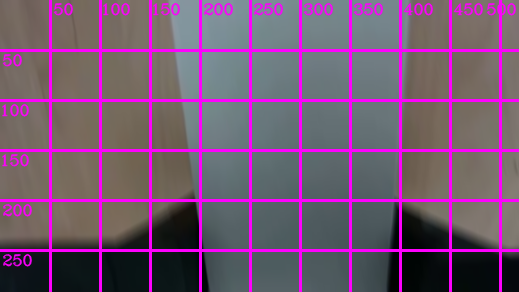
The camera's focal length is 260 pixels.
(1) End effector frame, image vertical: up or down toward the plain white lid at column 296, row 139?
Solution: up
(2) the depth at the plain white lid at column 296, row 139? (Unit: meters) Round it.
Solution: ~0.06 meters
